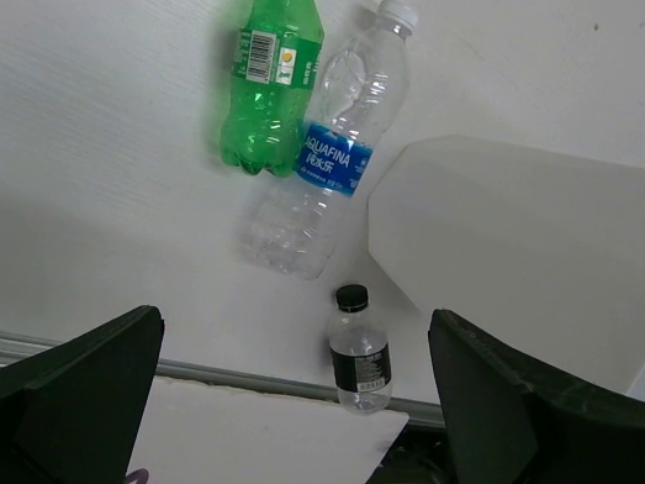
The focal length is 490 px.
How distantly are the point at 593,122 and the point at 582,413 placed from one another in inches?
23.75

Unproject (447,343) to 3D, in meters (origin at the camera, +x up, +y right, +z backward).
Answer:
(-0.027, 0.033, -0.130)

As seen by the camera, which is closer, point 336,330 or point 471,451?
point 471,451

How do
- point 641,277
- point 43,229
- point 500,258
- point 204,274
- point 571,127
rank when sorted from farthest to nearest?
point 571,127 > point 204,274 > point 43,229 > point 500,258 > point 641,277

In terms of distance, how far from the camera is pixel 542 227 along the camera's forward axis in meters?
0.306

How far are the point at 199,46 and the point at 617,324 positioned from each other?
0.319 metres

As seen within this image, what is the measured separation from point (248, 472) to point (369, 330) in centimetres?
23.2

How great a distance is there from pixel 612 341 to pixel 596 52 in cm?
41.1

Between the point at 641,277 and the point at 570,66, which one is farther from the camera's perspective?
the point at 570,66

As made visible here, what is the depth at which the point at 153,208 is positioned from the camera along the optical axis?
1.263ft

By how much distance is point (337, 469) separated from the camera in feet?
2.060

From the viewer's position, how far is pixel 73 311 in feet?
1.276

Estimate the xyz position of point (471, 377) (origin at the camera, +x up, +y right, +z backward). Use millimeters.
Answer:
(-31, 34, -110)

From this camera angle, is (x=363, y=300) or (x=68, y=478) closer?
(x=68, y=478)

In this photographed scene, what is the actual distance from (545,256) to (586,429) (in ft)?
0.824

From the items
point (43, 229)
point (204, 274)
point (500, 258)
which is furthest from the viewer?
point (204, 274)

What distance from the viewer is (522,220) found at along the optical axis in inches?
12.59

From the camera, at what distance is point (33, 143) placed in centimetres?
33.0

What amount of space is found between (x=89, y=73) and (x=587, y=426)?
1.171 ft

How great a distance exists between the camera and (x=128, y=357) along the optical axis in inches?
4.85

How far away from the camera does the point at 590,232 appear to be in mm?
281

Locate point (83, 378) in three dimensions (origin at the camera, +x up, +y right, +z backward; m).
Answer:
(-0.029, -0.050, -0.098)

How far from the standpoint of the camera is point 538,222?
310 millimetres
